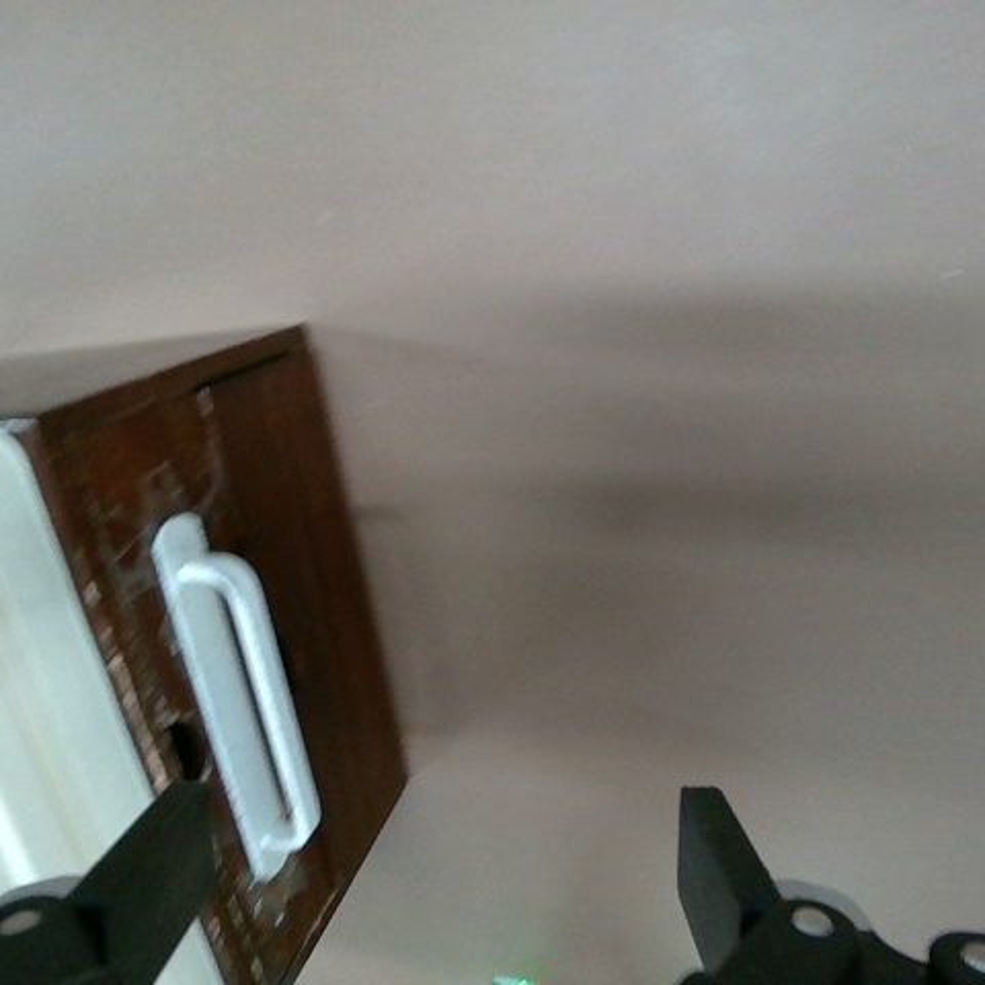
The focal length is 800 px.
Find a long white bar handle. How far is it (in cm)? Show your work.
Position in the image: (237, 700)
Edge pixels: (197, 705), (286, 679)
Size in pixels = √((286 − 197)² + (705 − 679)²) = 93 px
Real size ≈ 4.3 cm
Distance = focal length × real size / size in pixels = 800 × 4.3 / 93 = 37.0 cm
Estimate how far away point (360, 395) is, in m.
0.498
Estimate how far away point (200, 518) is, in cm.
38.8
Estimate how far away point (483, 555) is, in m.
0.518
